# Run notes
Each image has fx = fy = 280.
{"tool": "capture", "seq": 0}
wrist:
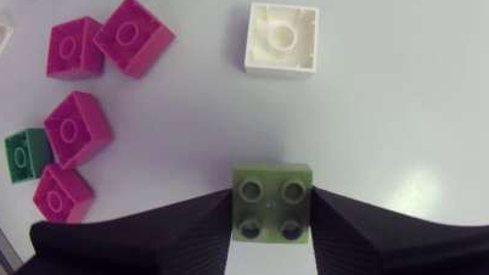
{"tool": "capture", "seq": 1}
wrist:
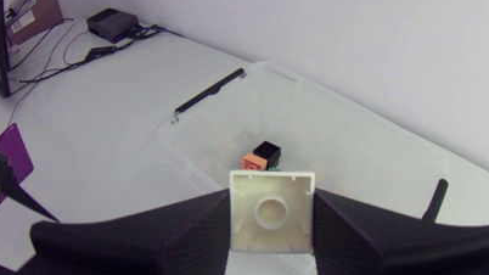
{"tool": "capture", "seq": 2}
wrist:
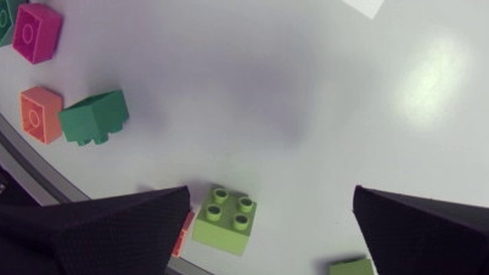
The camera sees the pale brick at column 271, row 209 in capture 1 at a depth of ten centimetres.
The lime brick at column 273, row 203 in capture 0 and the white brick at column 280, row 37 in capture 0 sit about seven centimetres from each other.
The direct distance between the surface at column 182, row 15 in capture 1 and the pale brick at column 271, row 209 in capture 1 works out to seventy-eight centimetres.
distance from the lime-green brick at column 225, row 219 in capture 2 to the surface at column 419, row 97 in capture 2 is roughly thirteen centimetres
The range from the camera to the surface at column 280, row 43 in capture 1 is sixty centimetres.
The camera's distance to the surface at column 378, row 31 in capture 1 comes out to forty-three centimetres.
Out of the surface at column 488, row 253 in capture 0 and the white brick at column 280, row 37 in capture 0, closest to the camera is the surface at column 488, row 253 in capture 0.
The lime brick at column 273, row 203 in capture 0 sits ten centimetres from the camera.
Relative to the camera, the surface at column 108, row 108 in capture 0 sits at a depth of fifteen centimetres.
